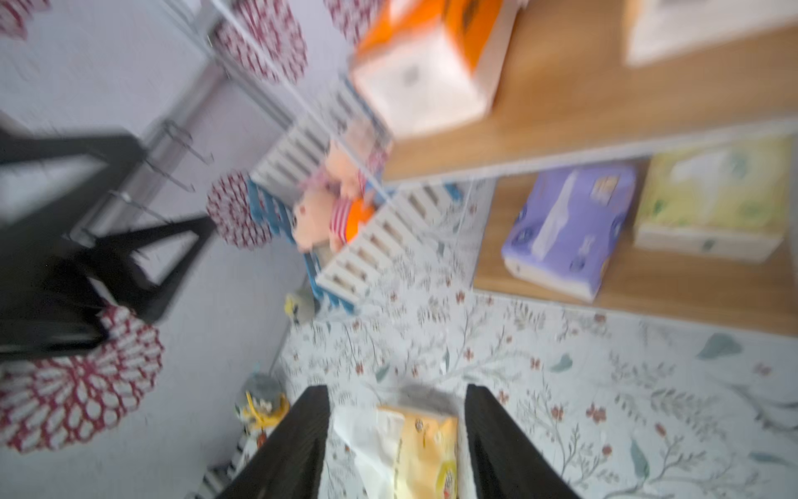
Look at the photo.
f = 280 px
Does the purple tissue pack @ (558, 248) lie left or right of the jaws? Right
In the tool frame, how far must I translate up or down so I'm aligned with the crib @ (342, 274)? Down: 0.183 metres
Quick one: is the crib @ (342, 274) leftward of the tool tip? Yes
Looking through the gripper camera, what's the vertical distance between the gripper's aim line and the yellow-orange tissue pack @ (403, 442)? Down: 0.244 metres
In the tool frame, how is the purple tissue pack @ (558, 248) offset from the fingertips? Right: 0.185 metres; down: 0.059 metres; forward: 0.225 metres
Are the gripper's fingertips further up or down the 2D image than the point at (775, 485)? Up
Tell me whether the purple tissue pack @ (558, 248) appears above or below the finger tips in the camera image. Above
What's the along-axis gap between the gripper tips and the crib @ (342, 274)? 0.367 metres
